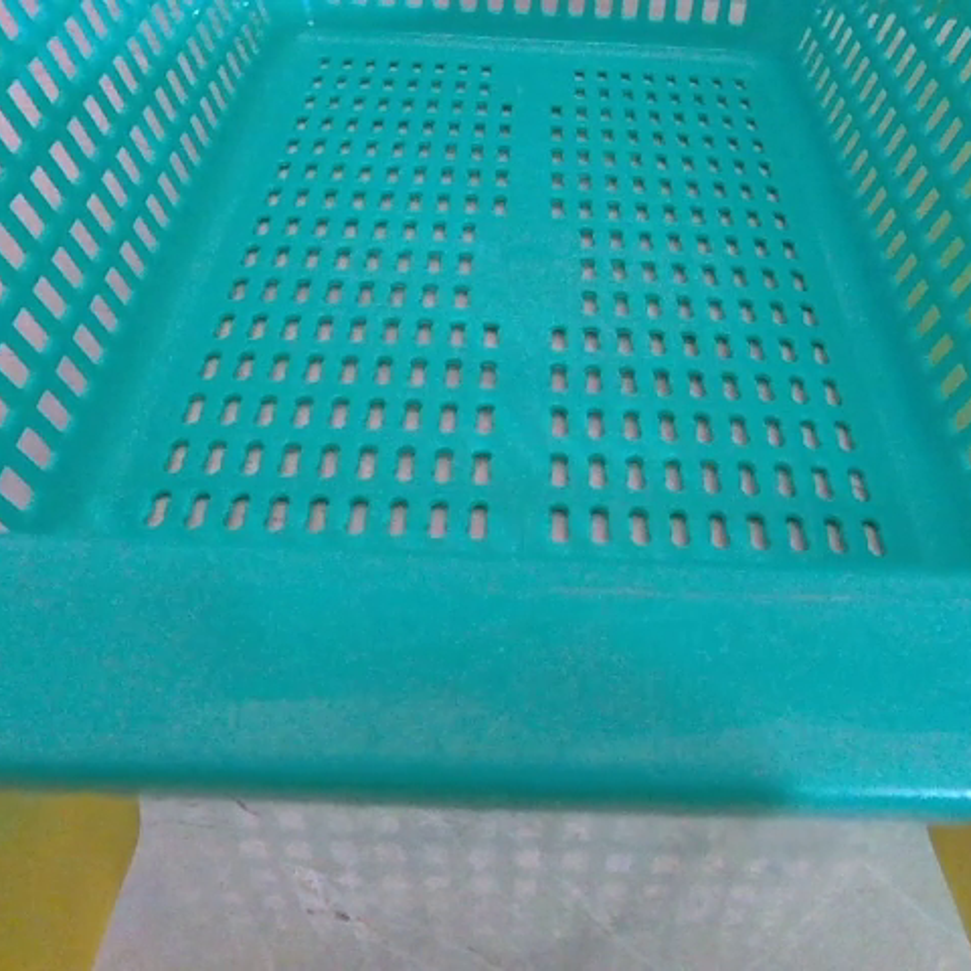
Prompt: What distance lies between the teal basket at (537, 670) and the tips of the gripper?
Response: Approximately 0.035 m

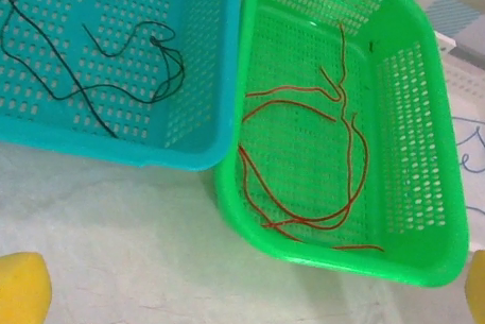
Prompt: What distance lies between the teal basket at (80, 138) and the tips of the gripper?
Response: Approximately 0.213 m

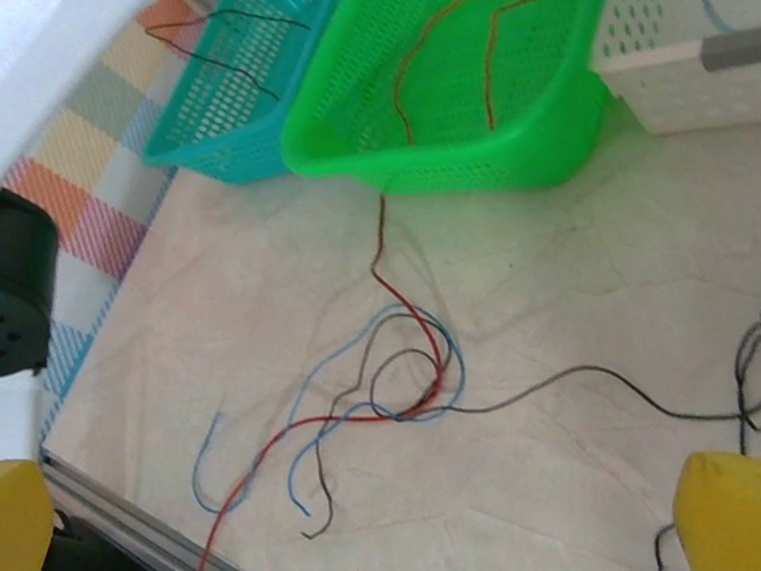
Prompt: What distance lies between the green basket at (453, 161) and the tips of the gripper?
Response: Approximately 0.307 m

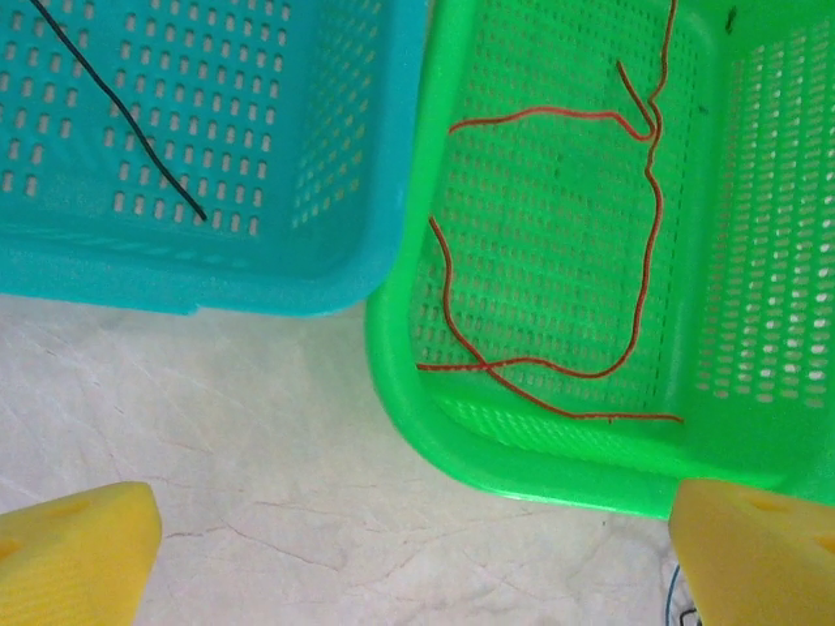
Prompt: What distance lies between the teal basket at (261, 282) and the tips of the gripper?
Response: Approximately 0.094 m

